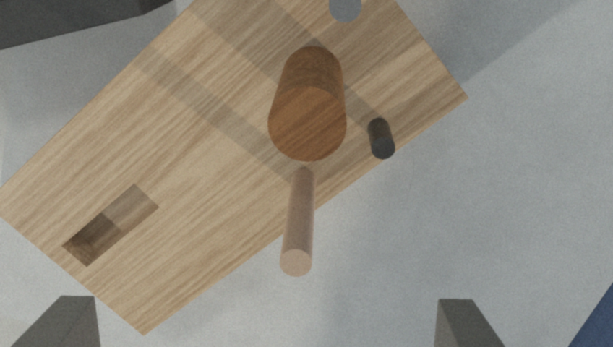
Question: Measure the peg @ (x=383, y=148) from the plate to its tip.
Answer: around 2.4 centimeters

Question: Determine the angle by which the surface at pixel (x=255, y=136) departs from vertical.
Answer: around 90°

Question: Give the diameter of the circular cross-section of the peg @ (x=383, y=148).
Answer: around 1.0 centimeters

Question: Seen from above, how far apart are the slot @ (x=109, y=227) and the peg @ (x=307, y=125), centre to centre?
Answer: around 12.6 centimeters

